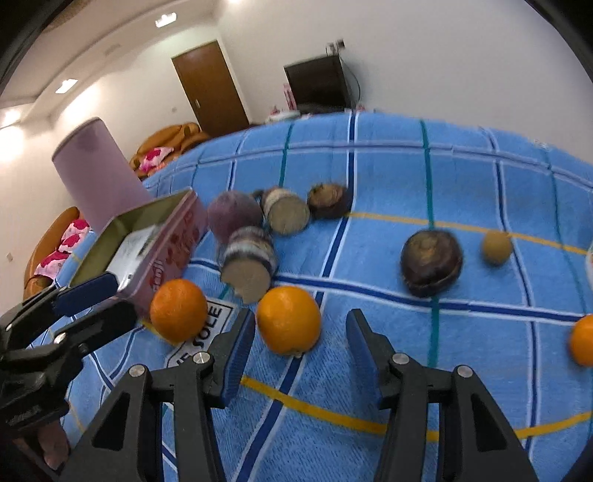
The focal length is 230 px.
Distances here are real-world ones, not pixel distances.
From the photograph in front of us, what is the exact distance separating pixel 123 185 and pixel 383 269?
41.5cm

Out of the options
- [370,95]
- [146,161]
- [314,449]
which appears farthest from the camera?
[146,161]

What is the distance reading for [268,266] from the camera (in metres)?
0.159

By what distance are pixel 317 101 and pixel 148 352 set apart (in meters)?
2.017

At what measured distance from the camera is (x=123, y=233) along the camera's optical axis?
31.0cm

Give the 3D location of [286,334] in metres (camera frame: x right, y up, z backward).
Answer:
(-0.007, -0.041, -0.112)

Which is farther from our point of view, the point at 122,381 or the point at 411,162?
the point at 411,162

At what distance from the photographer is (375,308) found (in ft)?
0.443

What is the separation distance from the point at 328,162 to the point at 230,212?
0.387 ft

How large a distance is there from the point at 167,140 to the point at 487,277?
13.360 ft

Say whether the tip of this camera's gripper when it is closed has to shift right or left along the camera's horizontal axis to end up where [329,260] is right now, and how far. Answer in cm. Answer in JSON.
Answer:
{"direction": "right", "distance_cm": 2.1}

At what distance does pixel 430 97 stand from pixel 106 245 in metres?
1.466

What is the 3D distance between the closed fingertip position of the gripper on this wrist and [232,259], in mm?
62

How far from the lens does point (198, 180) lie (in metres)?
0.307

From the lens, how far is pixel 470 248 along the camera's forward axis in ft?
0.468

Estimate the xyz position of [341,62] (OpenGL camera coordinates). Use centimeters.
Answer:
(28.3, 132.0, -112.1)

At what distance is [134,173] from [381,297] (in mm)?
451

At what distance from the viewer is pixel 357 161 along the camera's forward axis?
0.214 metres

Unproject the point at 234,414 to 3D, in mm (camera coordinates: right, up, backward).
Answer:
(-39, -94, -106)

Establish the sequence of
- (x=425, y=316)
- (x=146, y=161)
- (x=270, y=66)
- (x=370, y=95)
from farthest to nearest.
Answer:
1. (x=146, y=161)
2. (x=270, y=66)
3. (x=370, y=95)
4. (x=425, y=316)

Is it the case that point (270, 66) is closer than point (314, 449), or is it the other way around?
point (314, 449)

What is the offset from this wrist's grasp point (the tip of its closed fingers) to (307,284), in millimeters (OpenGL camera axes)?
(5, 16, -32)

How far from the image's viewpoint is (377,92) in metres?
1.165

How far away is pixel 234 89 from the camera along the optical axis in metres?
3.319

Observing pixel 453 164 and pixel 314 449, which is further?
pixel 453 164

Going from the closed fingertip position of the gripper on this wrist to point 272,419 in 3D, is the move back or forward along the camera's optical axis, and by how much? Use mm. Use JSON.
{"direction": "back", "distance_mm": 28}

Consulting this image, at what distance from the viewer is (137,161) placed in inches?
110.96
